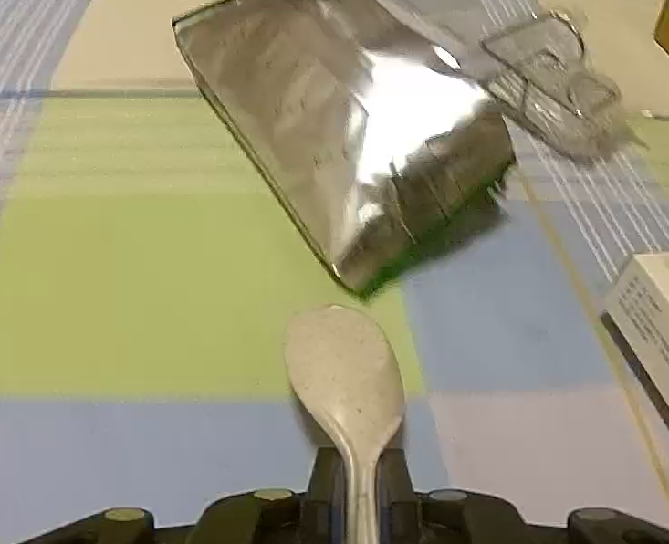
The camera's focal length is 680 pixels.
I'd like the distance from the camera to pixel x=327, y=99. A rough figure will do.

About 25 cm

How far off is the spoon at x=347, y=376 from whoever took this picture? A rough figure will do.

About 17 cm

Say whether pixel x=139, y=384 sits closer to the lens than pixel x=581, y=79 does. (Y/N)

Y

What depth does the camera see pixel x=481, y=420 at? A rough figure will do.

About 20 cm

